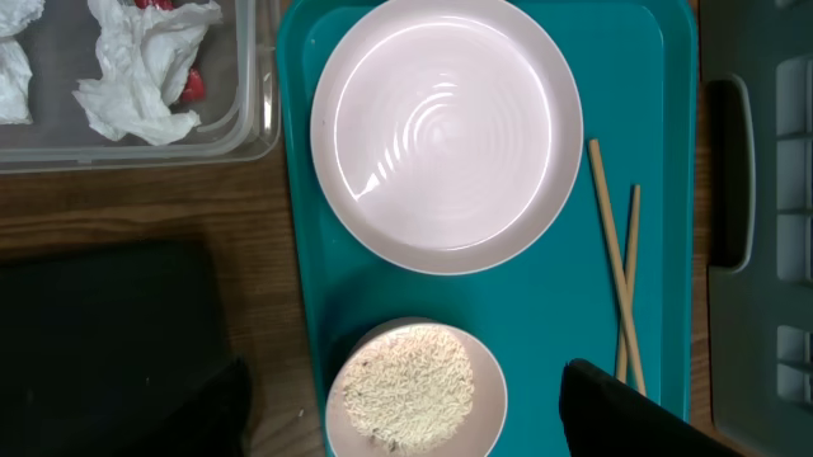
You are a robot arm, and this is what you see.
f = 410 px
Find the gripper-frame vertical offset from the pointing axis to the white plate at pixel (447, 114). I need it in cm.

Jog 1.8 centimeters up.

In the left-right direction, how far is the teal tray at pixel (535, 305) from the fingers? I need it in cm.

10.0 centimeters right, more or less.

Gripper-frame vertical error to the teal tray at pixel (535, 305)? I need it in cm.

You'd move 12.4 centimeters down.

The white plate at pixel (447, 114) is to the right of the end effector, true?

Yes

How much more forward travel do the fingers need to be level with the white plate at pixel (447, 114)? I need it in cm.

22.1 centimeters forward.

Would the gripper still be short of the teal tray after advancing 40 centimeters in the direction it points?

No

